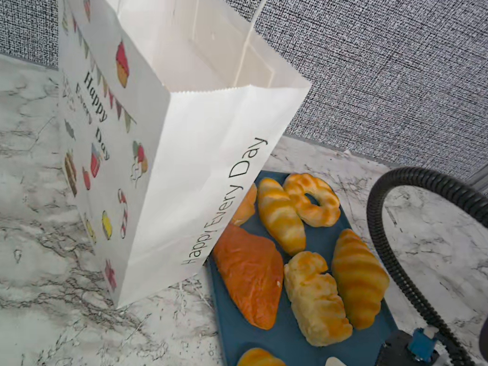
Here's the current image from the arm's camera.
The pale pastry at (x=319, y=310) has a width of 6.0 cm.
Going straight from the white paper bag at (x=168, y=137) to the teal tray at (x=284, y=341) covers 31.2 cm.
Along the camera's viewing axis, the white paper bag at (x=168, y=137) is 18.2 cm out.
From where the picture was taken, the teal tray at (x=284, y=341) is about 39.5 cm away.
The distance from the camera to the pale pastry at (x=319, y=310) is 38.6 cm.
